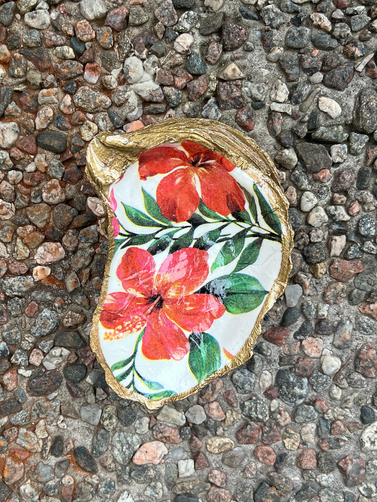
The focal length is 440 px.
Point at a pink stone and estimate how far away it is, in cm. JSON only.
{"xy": [150, 453], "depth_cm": 16.3}
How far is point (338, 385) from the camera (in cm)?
15.9
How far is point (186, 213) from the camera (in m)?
0.148
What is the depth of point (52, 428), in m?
0.164
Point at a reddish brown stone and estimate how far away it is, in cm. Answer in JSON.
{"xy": [43, 382], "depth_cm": 16.1}
